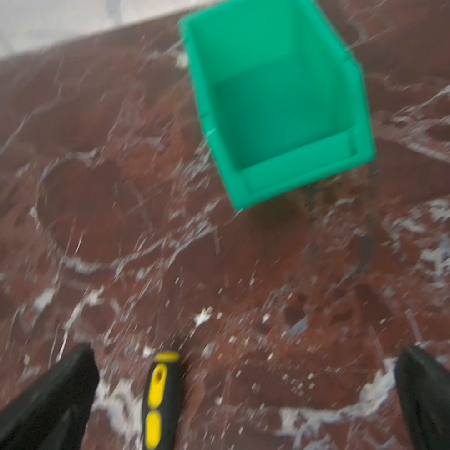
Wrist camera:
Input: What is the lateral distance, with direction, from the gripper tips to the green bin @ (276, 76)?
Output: 4.1 cm to the right
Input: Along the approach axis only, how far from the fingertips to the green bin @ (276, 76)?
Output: 29.4 cm
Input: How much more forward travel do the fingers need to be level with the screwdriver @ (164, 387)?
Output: 6.7 cm
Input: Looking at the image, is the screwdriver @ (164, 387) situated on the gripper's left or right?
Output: Left
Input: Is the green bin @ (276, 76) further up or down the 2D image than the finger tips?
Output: Up
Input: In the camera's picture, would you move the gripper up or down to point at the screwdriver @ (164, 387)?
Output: Down
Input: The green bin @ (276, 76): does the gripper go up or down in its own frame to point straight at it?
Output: Up
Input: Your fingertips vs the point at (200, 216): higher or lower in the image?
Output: Lower
